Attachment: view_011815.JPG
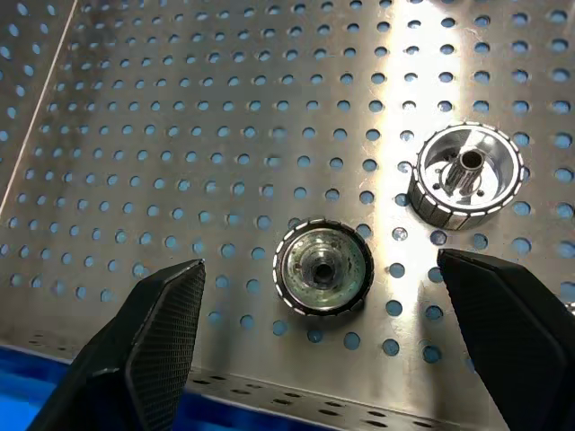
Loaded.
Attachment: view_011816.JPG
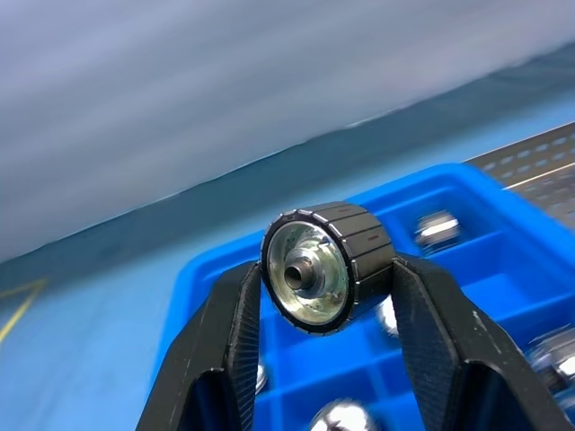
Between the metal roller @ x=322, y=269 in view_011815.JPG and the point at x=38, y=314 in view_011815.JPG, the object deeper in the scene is the point at x=38, y=314 in view_011815.JPG.
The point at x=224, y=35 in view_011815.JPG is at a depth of 193 millimetres.
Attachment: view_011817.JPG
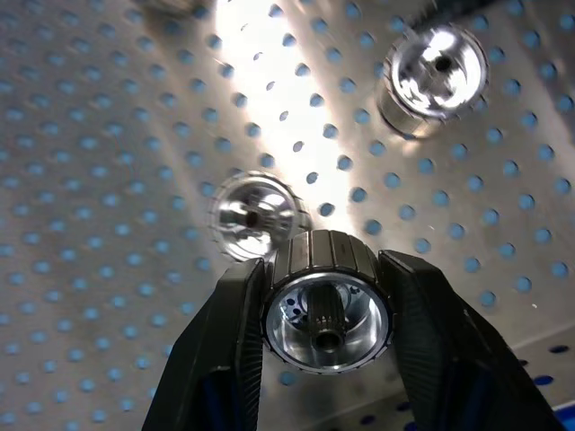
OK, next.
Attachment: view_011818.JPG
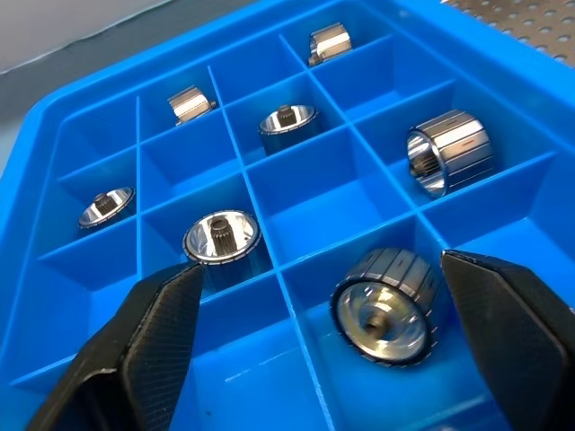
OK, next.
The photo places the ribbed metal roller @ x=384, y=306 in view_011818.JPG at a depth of 121 millimetres.
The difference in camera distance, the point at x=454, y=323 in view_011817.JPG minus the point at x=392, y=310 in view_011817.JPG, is -20 millimetres.
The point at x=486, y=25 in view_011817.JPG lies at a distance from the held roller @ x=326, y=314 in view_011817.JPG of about 154 millimetres.
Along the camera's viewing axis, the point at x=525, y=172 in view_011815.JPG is 145 millimetres out.
